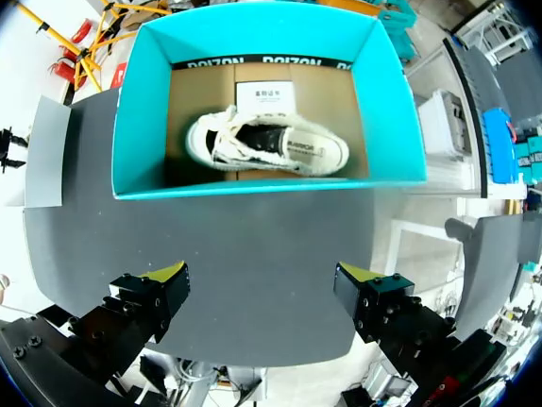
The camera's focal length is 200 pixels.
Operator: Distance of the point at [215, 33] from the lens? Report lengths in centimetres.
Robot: About 23.7 cm
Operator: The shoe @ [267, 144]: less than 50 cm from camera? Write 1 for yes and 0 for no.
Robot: 1
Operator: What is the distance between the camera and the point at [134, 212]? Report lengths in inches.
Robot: About 13.3 in
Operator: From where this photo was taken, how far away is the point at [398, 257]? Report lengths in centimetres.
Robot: About 54.3 cm
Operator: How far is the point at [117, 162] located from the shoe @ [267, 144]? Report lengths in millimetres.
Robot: About 201 mm
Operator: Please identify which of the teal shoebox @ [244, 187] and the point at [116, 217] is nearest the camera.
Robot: The teal shoebox @ [244, 187]
